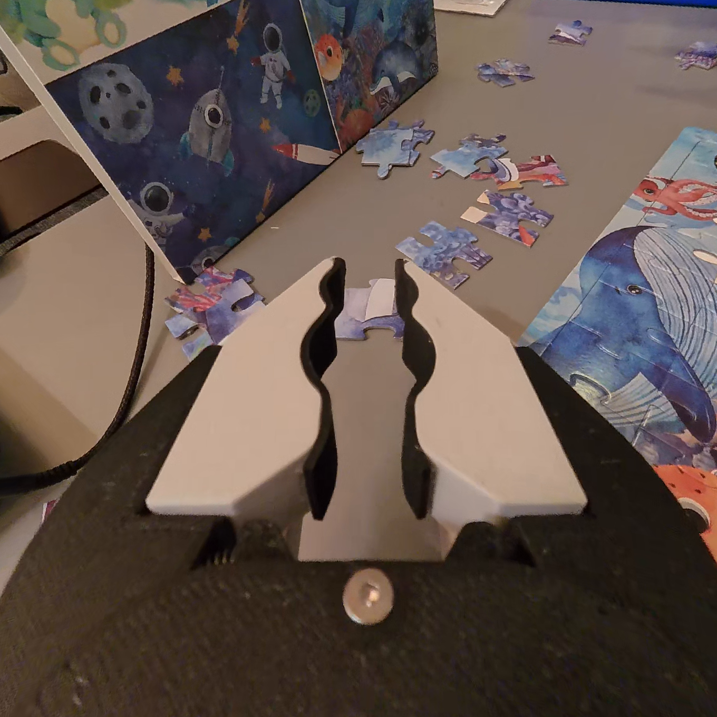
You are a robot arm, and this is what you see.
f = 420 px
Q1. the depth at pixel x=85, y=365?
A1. Looks like 22.1 centimetres.

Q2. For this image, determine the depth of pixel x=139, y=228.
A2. Roughly 21.4 centimetres.

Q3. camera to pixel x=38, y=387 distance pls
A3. 21.7 centimetres, roughly.

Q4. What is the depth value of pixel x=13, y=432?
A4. I'd estimate 20.5 centimetres.

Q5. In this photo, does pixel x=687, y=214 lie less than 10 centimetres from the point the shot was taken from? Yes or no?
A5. no

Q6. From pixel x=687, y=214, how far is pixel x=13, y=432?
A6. My estimate is 37.4 centimetres.

